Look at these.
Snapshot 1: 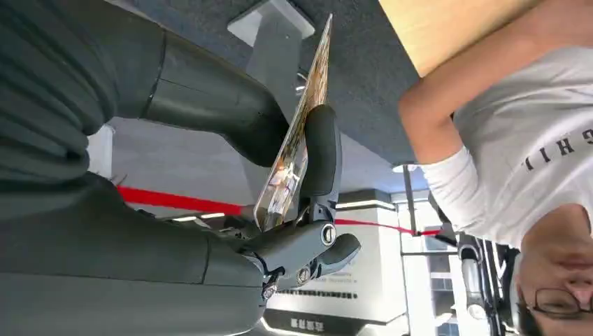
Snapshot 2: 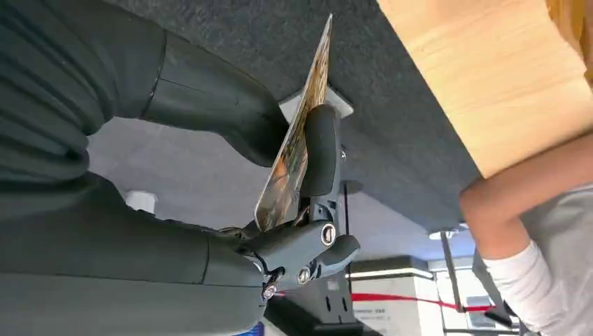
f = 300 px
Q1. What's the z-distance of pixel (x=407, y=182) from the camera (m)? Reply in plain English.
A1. Seen from the camera, pixel (x=407, y=182) lies at a depth of 2.48 meters.

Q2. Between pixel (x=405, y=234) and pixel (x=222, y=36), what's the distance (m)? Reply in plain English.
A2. As the crow flies, pixel (x=405, y=234) to pixel (x=222, y=36) is 3.63 meters.

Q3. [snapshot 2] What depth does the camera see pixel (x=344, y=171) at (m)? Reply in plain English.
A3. The distance from the camera to pixel (x=344, y=171) is 2.30 meters.

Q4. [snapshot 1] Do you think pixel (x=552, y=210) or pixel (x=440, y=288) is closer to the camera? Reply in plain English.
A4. Comparing pixel (x=552, y=210) and pixel (x=440, y=288), the smaller distance from the camera belongs to pixel (x=552, y=210).

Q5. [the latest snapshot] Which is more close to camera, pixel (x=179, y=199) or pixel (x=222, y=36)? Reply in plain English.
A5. When pixel (x=179, y=199) and pixel (x=222, y=36) are compared by distance to the camera, the closer is pixel (x=222, y=36).

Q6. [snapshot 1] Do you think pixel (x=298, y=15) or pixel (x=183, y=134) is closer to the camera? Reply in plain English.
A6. In the comparison between pixel (x=298, y=15) and pixel (x=183, y=134), the closer to the camera is pixel (x=298, y=15).

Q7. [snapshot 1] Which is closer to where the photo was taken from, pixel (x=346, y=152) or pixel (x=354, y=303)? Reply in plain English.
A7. In the depth comparison of pixel (x=346, y=152) and pixel (x=354, y=303), the closer one is pixel (x=346, y=152).

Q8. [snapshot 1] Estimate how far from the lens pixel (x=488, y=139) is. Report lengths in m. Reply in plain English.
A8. From the lens, pixel (x=488, y=139) is about 0.67 meters away.

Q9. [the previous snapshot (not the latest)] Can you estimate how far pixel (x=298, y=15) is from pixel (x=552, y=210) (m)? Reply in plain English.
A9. From pixel (x=552, y=210) to pixel (x=298, y=15) it is 1.18 meters.

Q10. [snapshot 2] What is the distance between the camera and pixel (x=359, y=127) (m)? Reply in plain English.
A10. The scene depth at pixel (x=359, y=127) is 1.76 meters.

